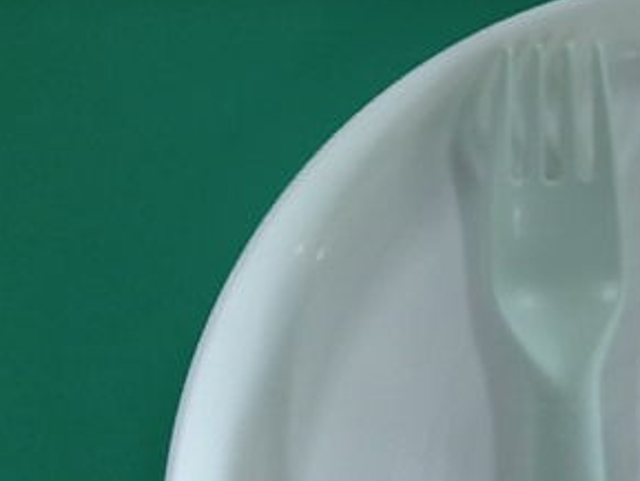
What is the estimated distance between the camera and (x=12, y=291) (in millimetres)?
199

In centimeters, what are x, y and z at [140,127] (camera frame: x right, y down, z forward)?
(-3.3, -2.1, 19.4)

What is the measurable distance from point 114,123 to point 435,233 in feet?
0.208

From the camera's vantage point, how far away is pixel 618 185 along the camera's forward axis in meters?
0.171

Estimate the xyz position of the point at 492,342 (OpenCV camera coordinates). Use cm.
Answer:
(3.0, 1.8, 17.8)

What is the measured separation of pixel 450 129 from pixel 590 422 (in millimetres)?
55

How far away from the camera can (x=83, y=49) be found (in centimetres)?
19.5

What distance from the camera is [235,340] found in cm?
17.5

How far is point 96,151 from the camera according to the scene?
196 millimetres

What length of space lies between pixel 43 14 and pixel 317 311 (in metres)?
0.076

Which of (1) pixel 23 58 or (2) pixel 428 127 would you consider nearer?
(2) pixel 428 127

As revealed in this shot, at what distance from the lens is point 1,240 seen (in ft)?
0.652

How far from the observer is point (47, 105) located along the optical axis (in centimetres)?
19.6

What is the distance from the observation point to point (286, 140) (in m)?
0.190

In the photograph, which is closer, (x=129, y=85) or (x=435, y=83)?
(x=435, y=83)

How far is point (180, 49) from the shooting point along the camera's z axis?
0.193 meters

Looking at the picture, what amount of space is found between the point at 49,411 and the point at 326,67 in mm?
80

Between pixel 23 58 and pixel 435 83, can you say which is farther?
pixel 23 58

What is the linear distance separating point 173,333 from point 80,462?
2.8 centimetres

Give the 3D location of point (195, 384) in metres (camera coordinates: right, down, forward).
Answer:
(-0.020, 0.023, 0.175)

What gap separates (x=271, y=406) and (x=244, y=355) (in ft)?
0.035
